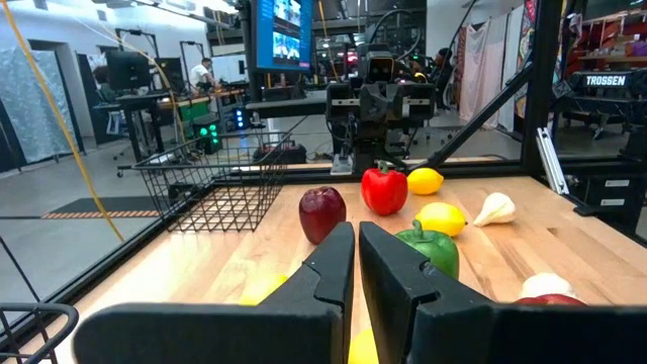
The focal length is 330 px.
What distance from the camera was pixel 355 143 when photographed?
0.741 metres

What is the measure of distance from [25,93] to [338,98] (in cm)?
647.9

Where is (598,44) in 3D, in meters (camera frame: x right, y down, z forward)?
(2.998, -1.546, 3.561)

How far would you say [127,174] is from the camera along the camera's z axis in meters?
4.329

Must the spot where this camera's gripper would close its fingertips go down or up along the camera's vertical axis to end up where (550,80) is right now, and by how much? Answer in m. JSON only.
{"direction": "up", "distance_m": 0.232}

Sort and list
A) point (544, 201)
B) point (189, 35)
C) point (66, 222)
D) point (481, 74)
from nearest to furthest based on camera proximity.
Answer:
1. point (544, 201)
2. point (66, 222)
3. point (481, 74)
4. point (189, 35)

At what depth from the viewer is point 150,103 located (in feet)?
14.370

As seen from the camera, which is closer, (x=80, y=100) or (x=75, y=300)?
(x=75, y=300)

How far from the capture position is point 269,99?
1.431 m

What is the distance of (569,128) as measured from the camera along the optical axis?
5.075m

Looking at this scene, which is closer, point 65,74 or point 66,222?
point 66,222

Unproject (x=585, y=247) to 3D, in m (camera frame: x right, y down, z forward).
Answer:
(0.350, 0.083, 0.437)

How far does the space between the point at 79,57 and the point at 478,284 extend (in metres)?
6.499

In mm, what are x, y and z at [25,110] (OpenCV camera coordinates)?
(-4602, -1151, 4974)

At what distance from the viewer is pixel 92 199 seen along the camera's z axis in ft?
11.543

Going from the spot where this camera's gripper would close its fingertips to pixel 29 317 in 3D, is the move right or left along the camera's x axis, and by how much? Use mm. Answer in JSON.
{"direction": "left", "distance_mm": 329}

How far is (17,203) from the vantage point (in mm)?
3535

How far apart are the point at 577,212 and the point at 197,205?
2.278ft

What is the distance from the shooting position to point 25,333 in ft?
1.121

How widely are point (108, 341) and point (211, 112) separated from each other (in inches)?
230.25

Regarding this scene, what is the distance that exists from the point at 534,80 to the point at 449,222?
0.413 metres

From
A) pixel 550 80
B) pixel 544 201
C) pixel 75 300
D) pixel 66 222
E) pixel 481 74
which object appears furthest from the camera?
pixel 481 74

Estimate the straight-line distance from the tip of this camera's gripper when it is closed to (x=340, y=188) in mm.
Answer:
615

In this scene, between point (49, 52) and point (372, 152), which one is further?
point (49, 52)

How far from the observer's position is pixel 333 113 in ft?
1.908

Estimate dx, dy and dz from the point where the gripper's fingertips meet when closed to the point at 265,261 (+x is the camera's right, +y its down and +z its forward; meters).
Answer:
(-0.095, 0.087, 0.352)

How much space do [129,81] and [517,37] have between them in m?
4.739
